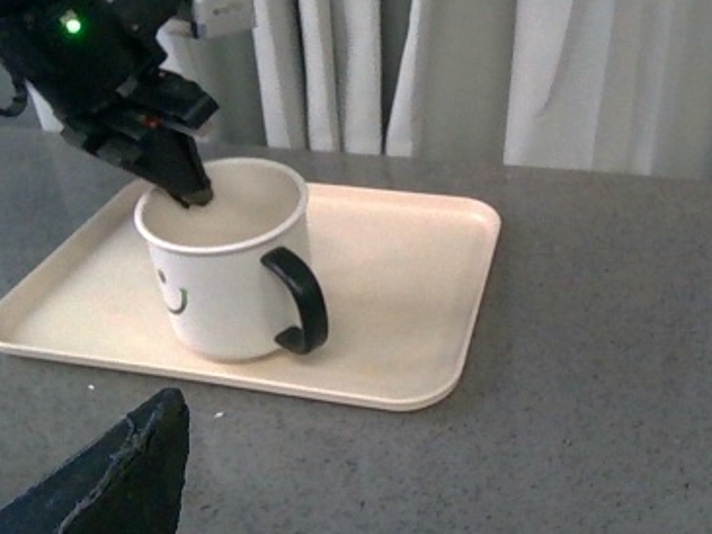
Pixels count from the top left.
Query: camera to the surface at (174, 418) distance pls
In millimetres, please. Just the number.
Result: 98
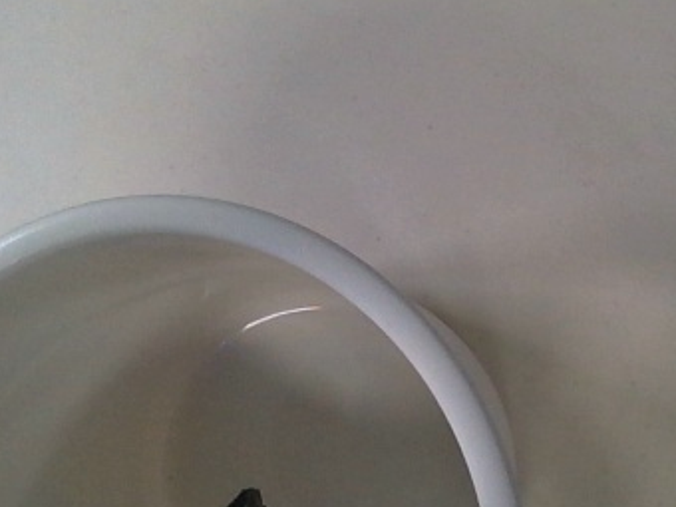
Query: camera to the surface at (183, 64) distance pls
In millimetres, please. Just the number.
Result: 202
